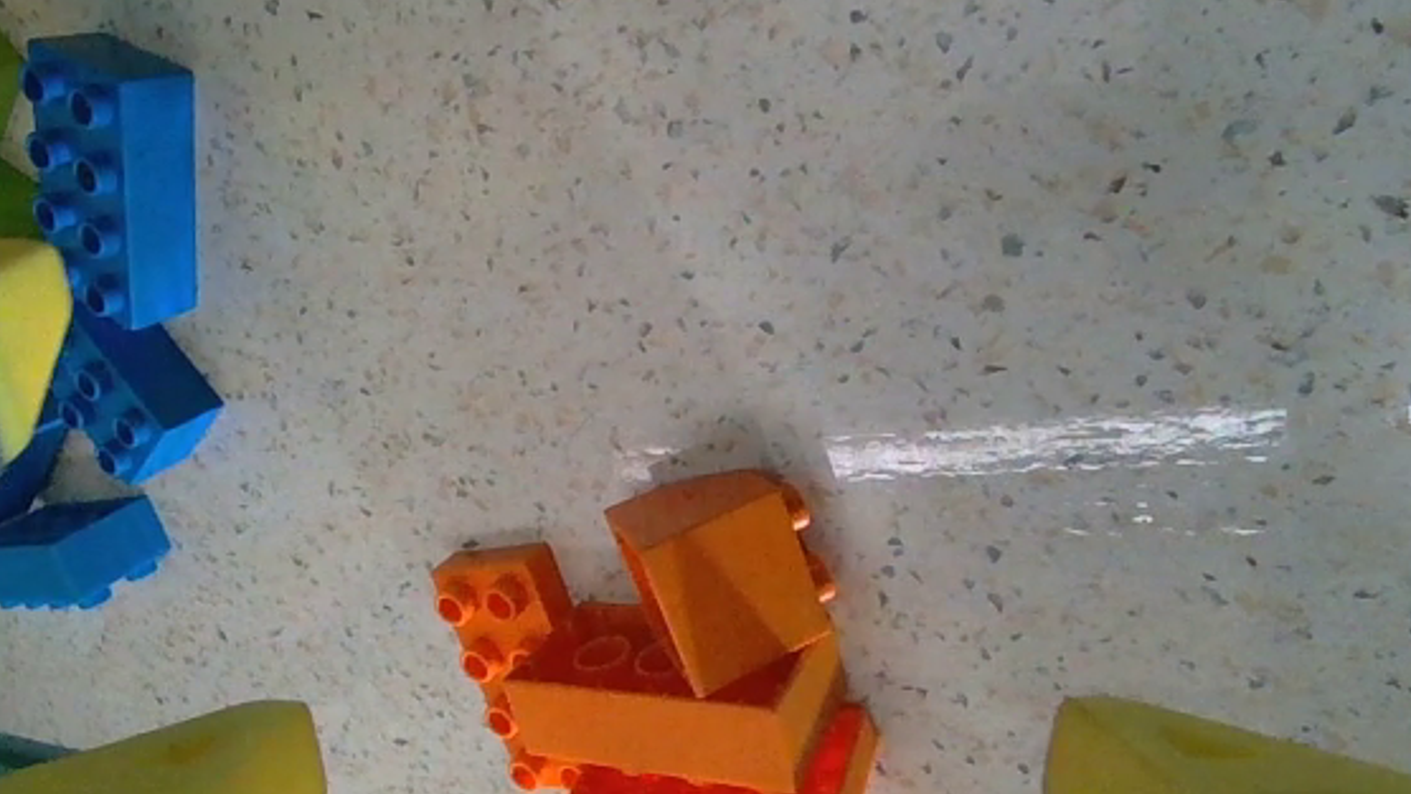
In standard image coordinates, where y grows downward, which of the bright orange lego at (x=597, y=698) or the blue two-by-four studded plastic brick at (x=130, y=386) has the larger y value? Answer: The bright orange lego
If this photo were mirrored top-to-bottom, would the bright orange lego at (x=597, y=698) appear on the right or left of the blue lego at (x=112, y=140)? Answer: Right
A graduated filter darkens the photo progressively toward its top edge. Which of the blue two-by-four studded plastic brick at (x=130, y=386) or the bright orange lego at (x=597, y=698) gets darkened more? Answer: The blue two-by-four studded plastic brick
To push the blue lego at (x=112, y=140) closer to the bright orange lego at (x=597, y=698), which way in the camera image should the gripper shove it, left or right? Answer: Right
